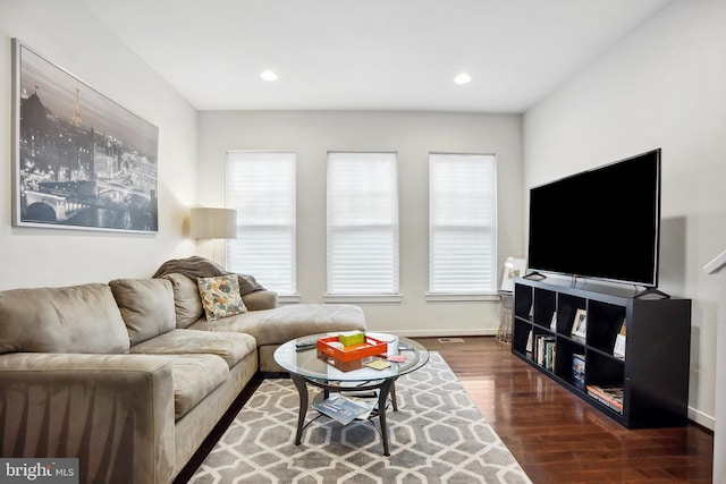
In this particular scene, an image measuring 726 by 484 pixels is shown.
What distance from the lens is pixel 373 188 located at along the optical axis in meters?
4.21

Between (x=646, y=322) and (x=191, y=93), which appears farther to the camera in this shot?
(x=191, y=93)

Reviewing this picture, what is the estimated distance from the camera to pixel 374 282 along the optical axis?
4211 millimetres

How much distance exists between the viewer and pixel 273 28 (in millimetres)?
2602

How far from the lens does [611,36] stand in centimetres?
271

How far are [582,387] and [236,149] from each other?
13.6 ft

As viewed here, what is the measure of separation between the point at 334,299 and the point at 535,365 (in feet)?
7.21

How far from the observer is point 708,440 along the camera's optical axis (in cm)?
202

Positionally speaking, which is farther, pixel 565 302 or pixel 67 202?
pixel 565 302

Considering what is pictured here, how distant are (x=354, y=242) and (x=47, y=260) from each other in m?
2.76

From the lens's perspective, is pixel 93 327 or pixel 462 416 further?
pixel 462 416

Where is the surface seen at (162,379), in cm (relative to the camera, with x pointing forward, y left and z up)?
(144, 83, -57)

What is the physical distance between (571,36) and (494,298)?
2.75 meters

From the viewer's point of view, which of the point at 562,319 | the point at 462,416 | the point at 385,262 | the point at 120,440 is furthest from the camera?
the point at 385,262

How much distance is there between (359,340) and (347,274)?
204cm

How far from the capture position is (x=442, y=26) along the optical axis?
257cm

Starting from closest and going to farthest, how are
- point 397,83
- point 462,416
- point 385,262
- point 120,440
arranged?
point 120,440
point 462,416
point 397,83
point 385,262

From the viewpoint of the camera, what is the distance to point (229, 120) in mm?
4168

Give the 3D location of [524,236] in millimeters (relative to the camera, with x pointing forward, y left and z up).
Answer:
(4258, -1965, 69)

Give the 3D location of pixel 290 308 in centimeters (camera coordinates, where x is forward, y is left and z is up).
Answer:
(335, 69, -64)

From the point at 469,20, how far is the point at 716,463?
2.83m

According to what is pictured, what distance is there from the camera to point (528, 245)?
12.7 ft

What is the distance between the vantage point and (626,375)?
7.14ft
